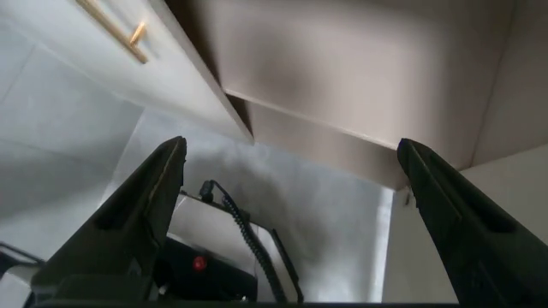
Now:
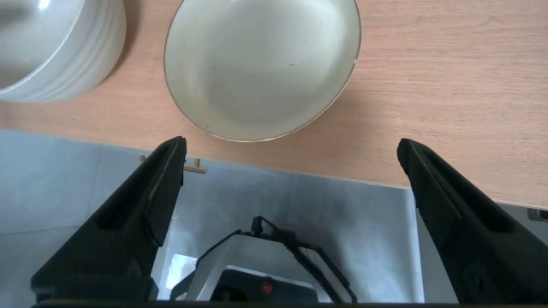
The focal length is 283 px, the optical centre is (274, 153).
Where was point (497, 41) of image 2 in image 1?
out of view
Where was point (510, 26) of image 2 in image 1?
out of view
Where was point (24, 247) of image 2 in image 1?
out of view
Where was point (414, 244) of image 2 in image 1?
[380, 249]
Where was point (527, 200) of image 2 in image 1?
out of view
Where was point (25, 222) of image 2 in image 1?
out of view
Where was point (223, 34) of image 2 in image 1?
out of view
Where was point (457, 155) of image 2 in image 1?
out of view
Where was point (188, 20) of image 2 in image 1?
out of view
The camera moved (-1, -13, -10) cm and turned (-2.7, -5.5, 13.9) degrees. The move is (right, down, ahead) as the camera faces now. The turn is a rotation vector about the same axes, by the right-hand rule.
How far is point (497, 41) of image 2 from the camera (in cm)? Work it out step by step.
Same point in image 1: out of view, so can't triangulate
Estimated depth ≈ 19.5 cm
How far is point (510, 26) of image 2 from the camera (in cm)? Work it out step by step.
Same point in image 1: out of view, so can't triangulate
Estimated depth ≈ 19.5 cm
